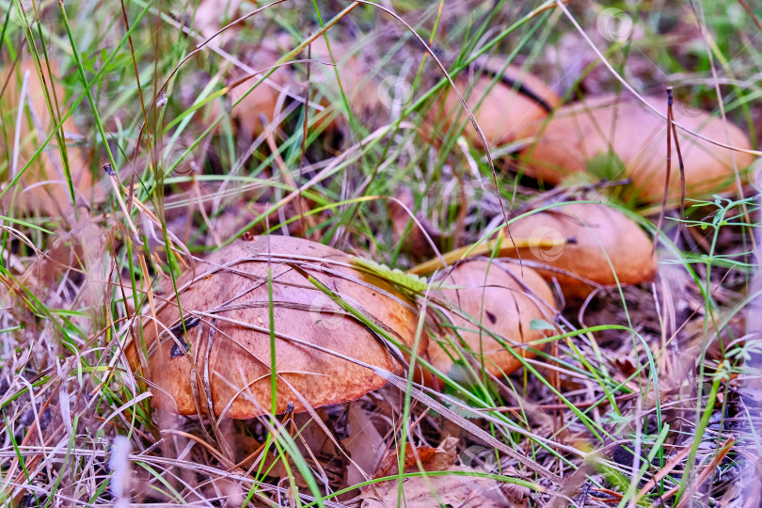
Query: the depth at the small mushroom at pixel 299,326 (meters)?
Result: 0.230
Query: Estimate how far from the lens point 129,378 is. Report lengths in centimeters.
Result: 24.3
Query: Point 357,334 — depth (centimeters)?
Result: 23.3
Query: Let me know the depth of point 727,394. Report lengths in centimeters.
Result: 26.1
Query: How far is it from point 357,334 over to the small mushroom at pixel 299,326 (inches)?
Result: 0.7
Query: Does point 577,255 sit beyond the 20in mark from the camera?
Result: No.
